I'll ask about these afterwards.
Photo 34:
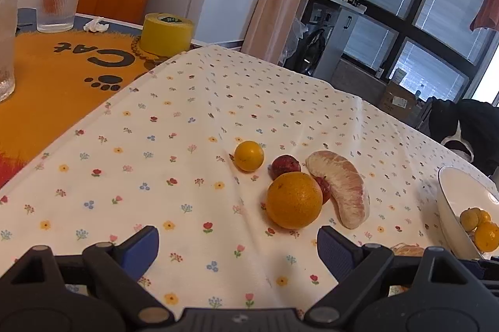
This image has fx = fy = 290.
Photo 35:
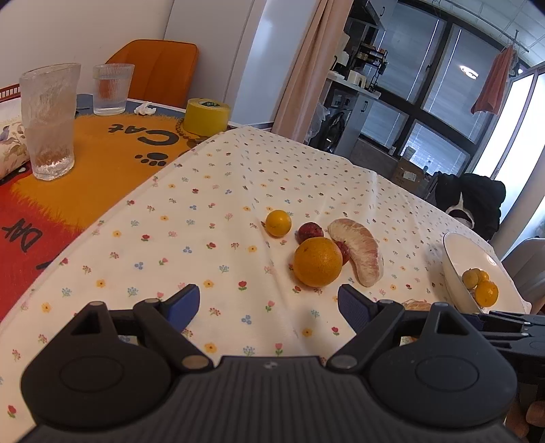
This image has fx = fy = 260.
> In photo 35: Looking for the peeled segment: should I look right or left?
right
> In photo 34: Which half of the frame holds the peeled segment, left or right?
right
